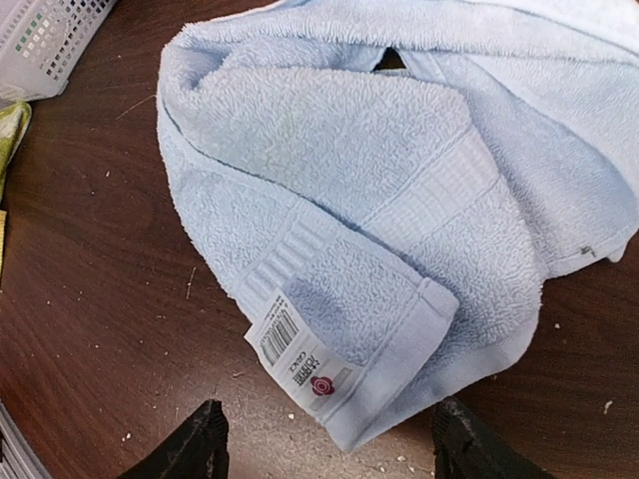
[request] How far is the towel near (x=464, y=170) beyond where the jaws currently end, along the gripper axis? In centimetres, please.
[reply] 5.1 centimetres
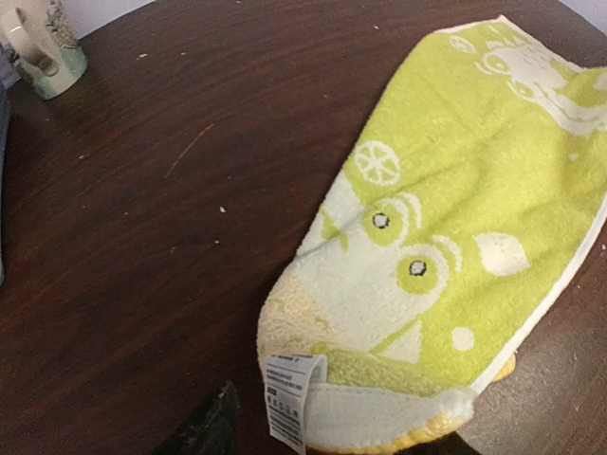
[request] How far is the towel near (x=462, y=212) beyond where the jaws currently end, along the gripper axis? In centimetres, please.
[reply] 10.3 centimetres
